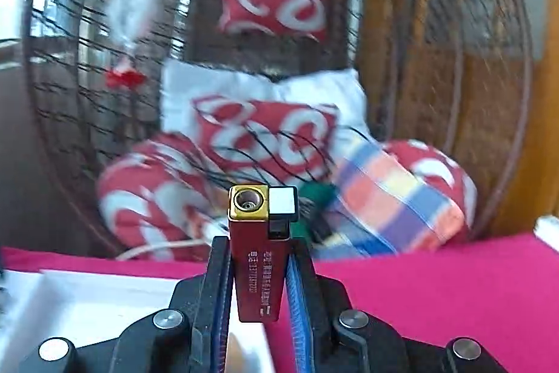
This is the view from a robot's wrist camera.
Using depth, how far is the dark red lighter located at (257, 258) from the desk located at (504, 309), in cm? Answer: It comes to 52.2 cm.
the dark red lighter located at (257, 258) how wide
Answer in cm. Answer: It measures about 1.7 cm.
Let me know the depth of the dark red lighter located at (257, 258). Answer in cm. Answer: About 11.0 cm from the camera.
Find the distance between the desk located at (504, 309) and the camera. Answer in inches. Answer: Close to 17.0 in.
